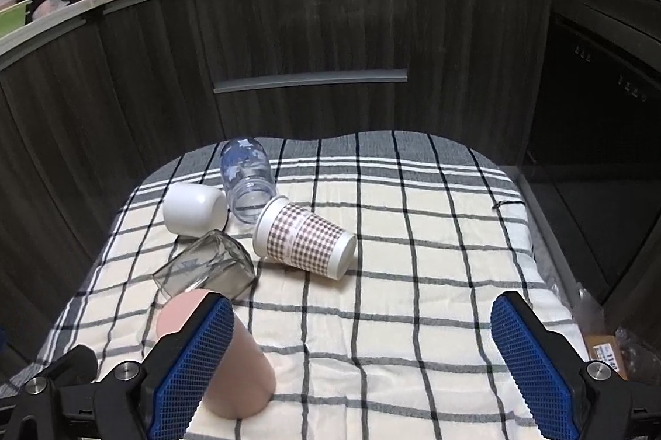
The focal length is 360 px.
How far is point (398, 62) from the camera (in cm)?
98.1
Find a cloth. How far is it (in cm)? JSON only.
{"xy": [397, 439], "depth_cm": 24.4}
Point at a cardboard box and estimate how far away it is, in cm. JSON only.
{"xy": [601, 346], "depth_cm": 49.8}
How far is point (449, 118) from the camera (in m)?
1.09
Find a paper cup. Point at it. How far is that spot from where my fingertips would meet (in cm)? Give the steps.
Where the fingertips would meet: at (365, 297), depth: about 12.9 cm
Paper cup: at (293, 236), depth: about 35.7 cm
Forward = object depth - fingertip depth = 35.7 - 12.9 = 22.8 cm
Right of the fingertips: about -7.1 cm
Down from the fingertips: about 0.2 cm
Total distance = sqrt(forward^2 + right^2 + down^2) = sqrt(22.8^2 + (-7.1)^2 + 0.2^2) = 23.9 cm
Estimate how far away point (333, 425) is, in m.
0.26
